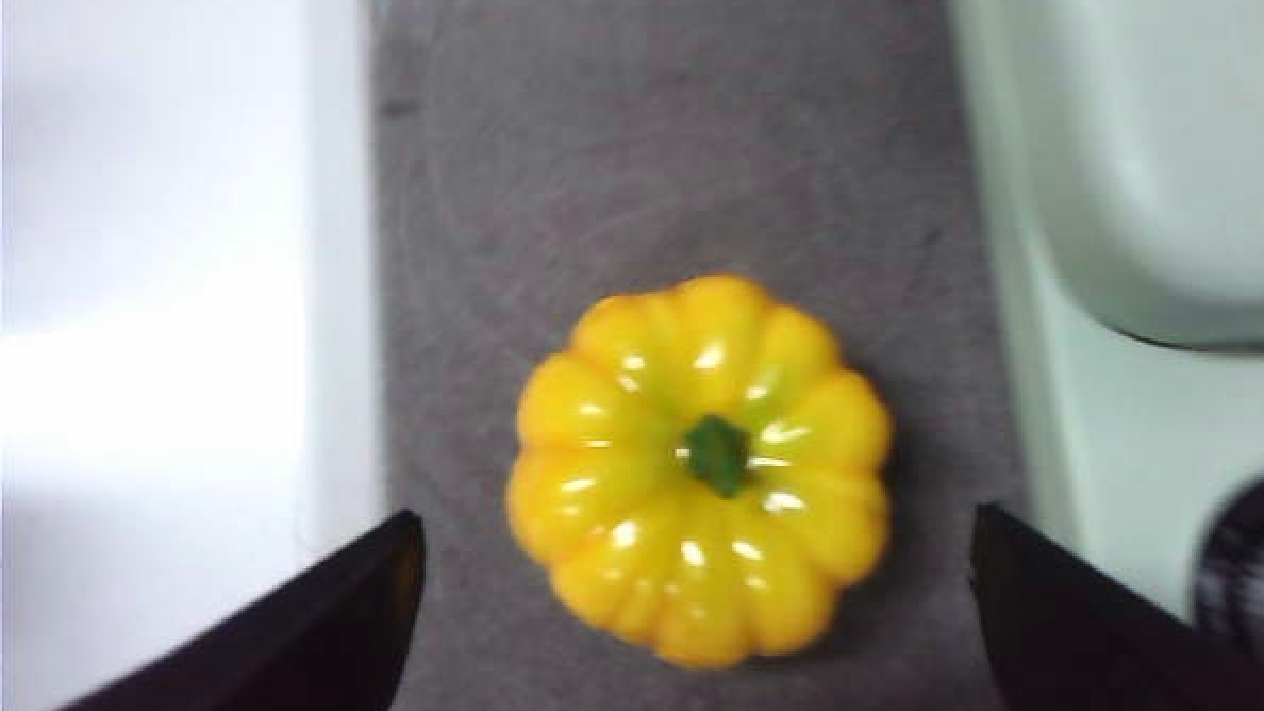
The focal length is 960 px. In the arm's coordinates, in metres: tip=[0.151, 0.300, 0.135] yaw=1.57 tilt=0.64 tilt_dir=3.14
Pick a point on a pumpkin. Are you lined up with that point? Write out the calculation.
Pumpkin: pixel (703, 469)
Going straight down, the gripper lands at: (699, 551)
Gap right in the picture ≈ 0.000 m
Gap up in the picture ≈ 0.014 m
Picture right, in the arm's axes = (cos(yaw), sin(yaw)) = (cos(1.57), sin(1.57)) = (0.001, 1.000)
Picture up, in the arm's axes = (-sin(yaw), cos(yaw)) = (-1.000, 0.001)
Move = gap right × picture right + gap up × picture up = 0.000 × (0.001, 1.000) + 0.014 × (-1.000, 0.001) = (-0.014, 0.000) m
New position = tip + move = (0.151, 0.300) + (-0.014, 0.000) = (0.137, 0.300) m
Distance to move = √((-0.014)² + 0.000²) = 0.014 m
Lined up (within 0.02 m)? 0.014 < 0.02, so yes
